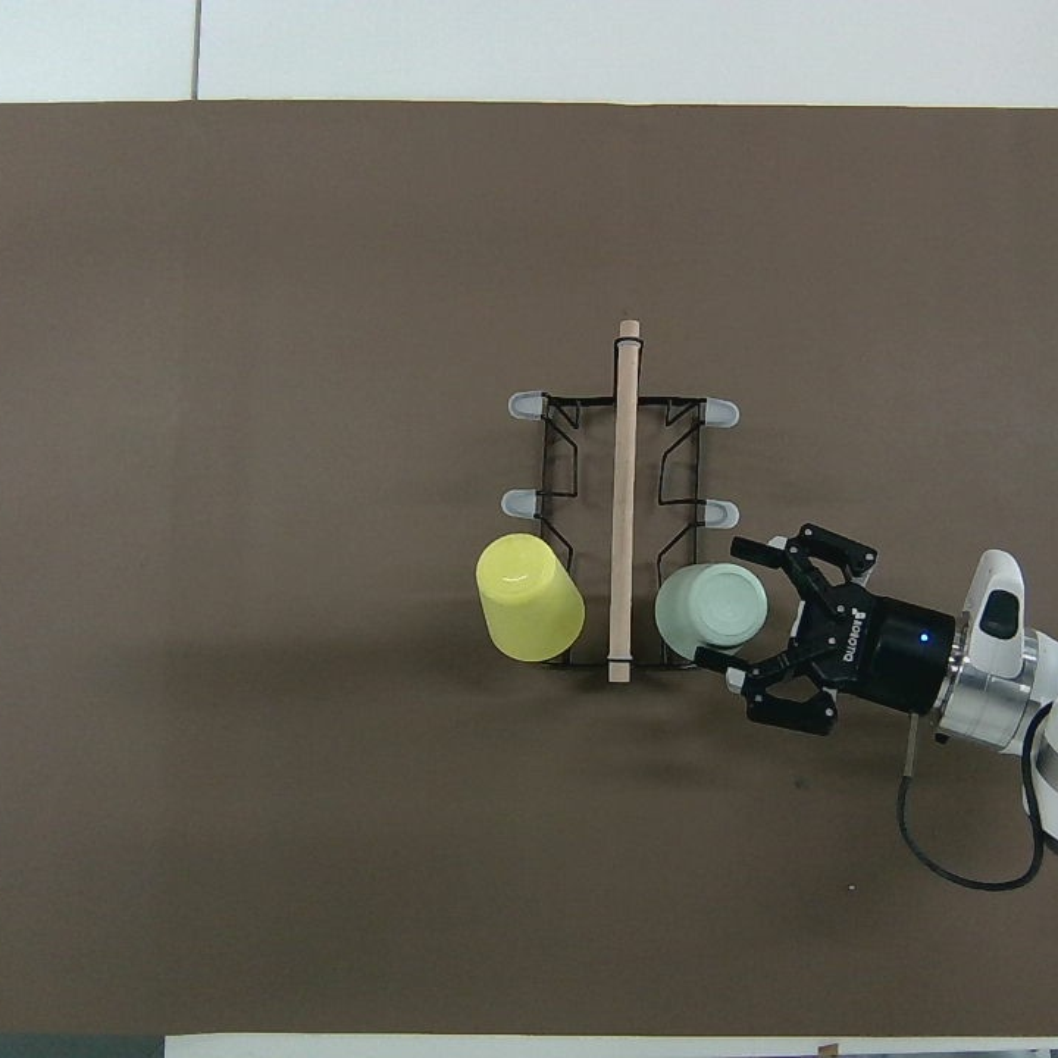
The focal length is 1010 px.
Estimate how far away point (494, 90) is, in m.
0.902
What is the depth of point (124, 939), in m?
0.811
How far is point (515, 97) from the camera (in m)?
0.897
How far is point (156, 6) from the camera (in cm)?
91.6
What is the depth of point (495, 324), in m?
0.879
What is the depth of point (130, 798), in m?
0.825
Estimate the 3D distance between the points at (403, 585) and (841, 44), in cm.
62.3
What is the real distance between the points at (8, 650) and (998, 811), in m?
0.836
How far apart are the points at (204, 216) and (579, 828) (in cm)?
62.1
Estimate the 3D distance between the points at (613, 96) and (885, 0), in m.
0.265
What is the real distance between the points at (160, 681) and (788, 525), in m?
0.542
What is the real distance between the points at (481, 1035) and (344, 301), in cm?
62.5
